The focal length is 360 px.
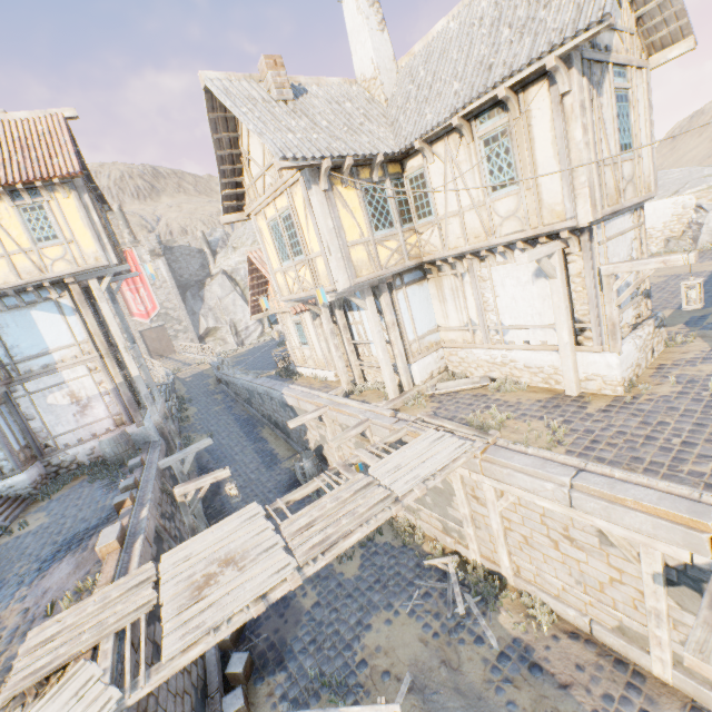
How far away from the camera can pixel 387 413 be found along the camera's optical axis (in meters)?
10.3

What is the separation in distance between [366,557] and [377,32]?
15.5 m

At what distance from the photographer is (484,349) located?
10.8 metres

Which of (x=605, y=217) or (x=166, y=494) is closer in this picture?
(x=605, y=217)

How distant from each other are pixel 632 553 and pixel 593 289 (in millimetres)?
5278

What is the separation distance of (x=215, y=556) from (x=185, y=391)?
22.2 metres

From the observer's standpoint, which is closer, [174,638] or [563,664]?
[174,638]

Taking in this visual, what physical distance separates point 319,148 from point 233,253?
4600 centimetres

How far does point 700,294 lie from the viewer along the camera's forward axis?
6887 millimetres

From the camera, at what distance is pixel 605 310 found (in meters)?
7.97

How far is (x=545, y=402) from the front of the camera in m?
8.88

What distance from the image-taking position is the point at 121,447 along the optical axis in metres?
13.1

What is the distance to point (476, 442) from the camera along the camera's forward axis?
25.6 feet

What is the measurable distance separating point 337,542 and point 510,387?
20.7 ft

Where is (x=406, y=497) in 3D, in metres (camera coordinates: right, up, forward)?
(0.96, -2.68, 6.73)

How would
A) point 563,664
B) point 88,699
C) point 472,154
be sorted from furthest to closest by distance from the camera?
point 472,154 > point 563,664 > point 88,699

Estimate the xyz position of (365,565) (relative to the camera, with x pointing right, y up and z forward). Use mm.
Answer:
(260, -5776, 9805)

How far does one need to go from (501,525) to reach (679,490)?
10.9 feet

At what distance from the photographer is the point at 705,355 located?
8.84 m

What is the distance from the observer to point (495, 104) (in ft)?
25.0

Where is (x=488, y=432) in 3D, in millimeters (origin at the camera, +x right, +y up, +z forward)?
(3008, -1724, 8055)

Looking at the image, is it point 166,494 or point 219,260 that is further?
point 219,260

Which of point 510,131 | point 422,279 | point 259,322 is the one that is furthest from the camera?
point 259,322
